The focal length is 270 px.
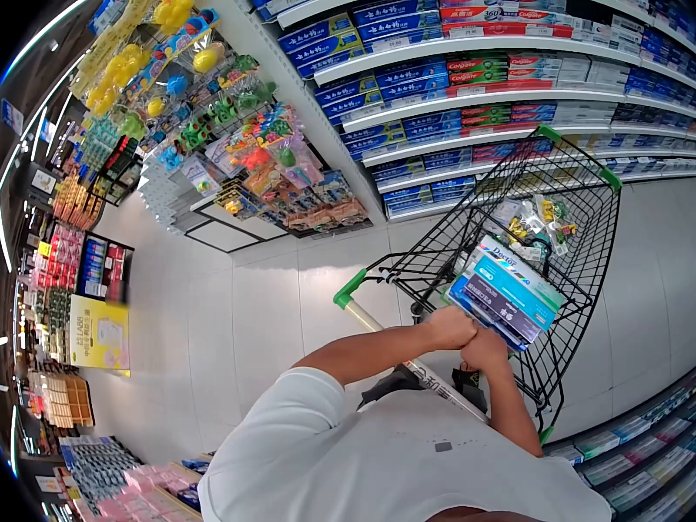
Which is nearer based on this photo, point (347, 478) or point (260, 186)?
point (347, 478)

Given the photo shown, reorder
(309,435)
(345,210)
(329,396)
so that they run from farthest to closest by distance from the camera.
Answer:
1. (345,210)
2. (329,396)
3. (309,435)

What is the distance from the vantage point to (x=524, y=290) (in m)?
0.462

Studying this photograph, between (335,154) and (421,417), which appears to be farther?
(335,154)

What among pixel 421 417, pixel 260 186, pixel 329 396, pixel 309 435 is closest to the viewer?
pixel 309 435

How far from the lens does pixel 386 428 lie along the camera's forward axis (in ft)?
0.868

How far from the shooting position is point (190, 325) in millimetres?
1895

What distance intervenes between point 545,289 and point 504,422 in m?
0.293

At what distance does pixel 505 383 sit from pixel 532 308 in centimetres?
18.3

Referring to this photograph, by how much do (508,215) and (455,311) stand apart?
0.602 m

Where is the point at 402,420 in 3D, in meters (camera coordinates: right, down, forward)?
(0.066, 0.204, 0.292)

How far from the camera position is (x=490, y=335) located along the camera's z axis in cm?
43.3

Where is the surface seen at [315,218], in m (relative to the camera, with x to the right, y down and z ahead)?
(-0.159, -0.208, 1.305)

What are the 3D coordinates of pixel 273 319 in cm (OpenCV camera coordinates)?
(-48.6, 37.7, 165.9)

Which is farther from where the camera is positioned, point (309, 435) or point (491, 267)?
point (491, 267)

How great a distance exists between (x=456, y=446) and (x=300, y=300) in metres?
1.452

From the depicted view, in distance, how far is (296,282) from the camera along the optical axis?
166.4 centimetres

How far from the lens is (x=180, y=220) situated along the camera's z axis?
1.349 metres

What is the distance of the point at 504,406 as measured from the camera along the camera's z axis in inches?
12.96

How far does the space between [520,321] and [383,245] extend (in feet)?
3.608

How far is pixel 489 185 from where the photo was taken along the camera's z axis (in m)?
0.988

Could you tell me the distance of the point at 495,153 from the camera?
97.0 cm

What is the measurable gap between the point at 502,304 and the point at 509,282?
0.164 feet
